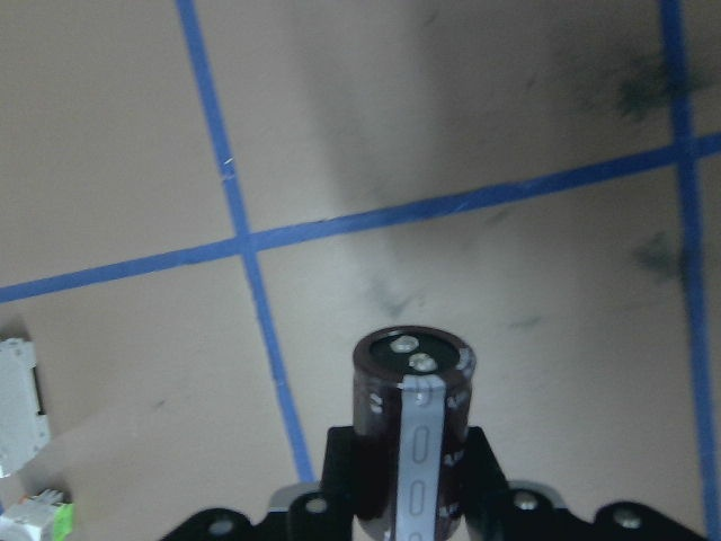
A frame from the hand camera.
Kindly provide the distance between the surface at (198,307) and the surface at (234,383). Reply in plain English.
The segment joining the surface at (198,307) and the surface at (234,383) has a length of 5.4 centimeters.
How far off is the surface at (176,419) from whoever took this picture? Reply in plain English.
Relative to the camera, the surface at (176,419) sits at a depth of 34.5 centimeters.
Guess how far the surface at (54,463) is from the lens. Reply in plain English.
The camera sees the surface at (54,463) at a depth of 36.7 centimeters.
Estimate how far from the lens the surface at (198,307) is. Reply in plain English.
The distance from the camera to the surface at (198,307) is 32.5 centimeters.
